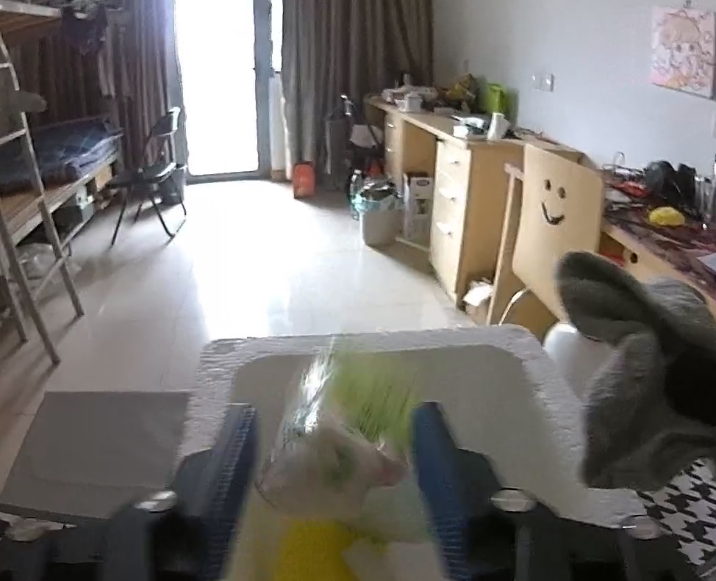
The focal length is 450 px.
the spot at x=105, y=466 observed depth	1.0 ft
3D dist the spot at x=326, y=192 to the spot at x=105, y=466	10.3 ft
depth of the spot at x=27, y=15	4.7 ft
measured depth of the spot at x=276, y=397	0.7 ft
measured depth of the spot at x=25, y=95	4.2 ft
far object the spot at x=326, y=192 vs the spot at x=459, y=132	the spot at x=326, y=192
camera depth of the spot at x=249, y=309	6.3 ft
